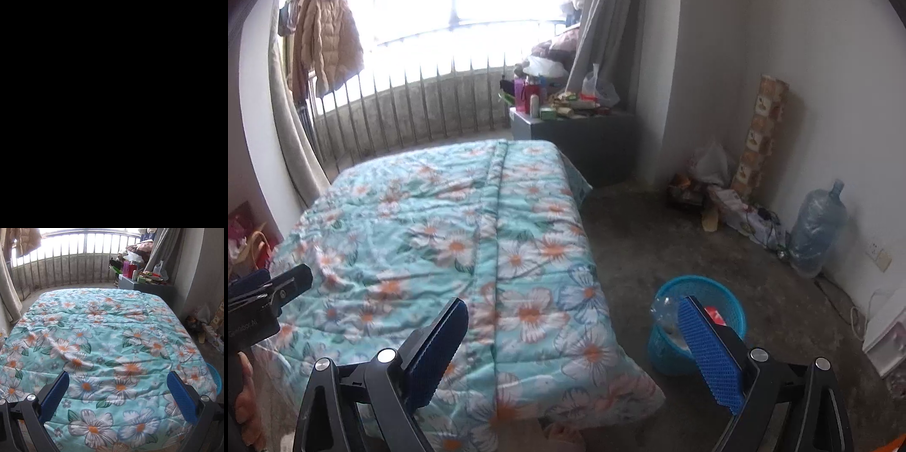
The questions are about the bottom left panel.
What distance separates the bed @ (97, 333) from the point at (65, 245)? -> 2.19 meters
Let me know how far beyond the bed @ (97, 333) the point at (169, 261) sits along the viewing direction. -> 0.82 meters
Check which of the point at (124, 236) and the point at (125, 285) is farther from the camera. -> the point at (124, 236)
Given 0.05 meters, is the point at (64, 382) nearer the camera than that? -> no
how far between the point at (180, 311) and the point at (76, 278) -> 1.88 meters
how much behind the point at (180, 311) is the point at (65, 245) -> 0.26 meters
